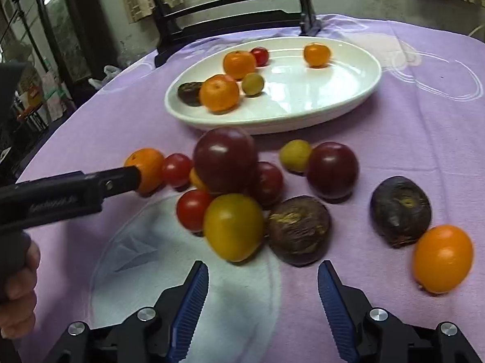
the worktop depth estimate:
18.4 centimetres.
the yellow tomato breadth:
3.7 centimetres.
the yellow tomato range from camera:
14.1 centimetres.
